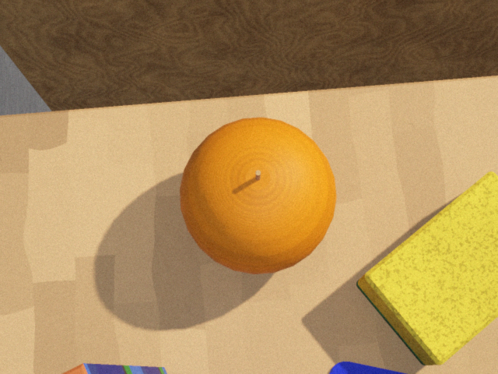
Please compute the straight-line distance between the spot at pixel x=229, y=188 and the sponge at x=442, y=276. I need it in centimetres. About 12.1 cm.
How much distance separates the camera from the sponge at x=442, y=276? I need it in centimetres. About 39.7 cm.
Checking: how far is the spot at pixel x=403, y=244 from my camera right now? I need it in centimetres. About 40.3 cm.
Which one is more distant from the lens: the spot at pixel x=229, y=188 or the spot at pixel x=320, y=142? The spot at pixel x=320, y=142.
